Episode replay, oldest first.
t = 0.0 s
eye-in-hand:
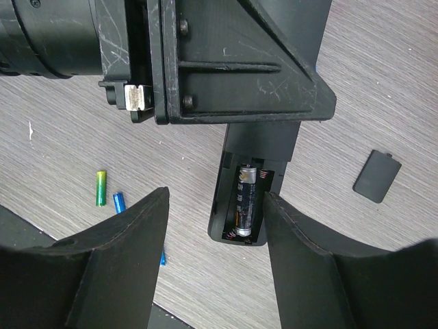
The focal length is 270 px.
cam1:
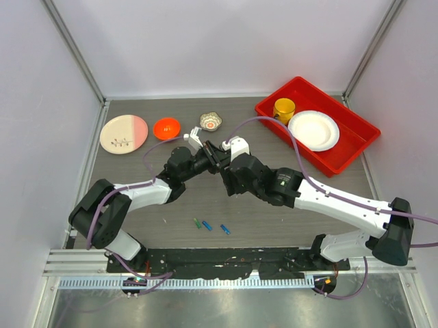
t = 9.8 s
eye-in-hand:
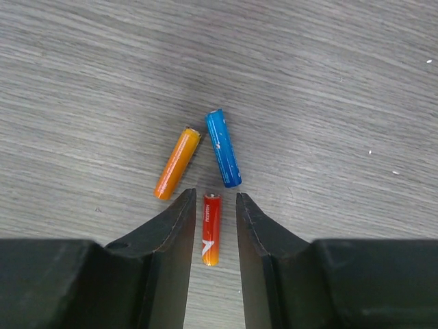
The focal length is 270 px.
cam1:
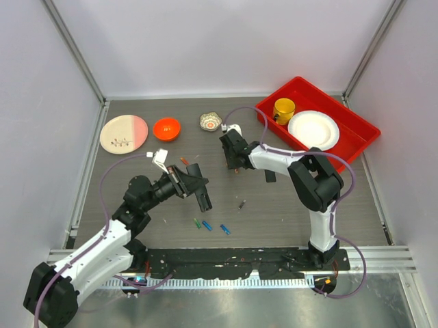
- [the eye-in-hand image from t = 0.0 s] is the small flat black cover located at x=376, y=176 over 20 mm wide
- Yes.
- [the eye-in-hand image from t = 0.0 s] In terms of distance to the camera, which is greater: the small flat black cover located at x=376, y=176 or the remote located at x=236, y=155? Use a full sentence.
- Between the remote located at x=236, y=155 and the small flat black cover located at x=376, y=176, the one that lies farther from the camera is the small flat black cover.
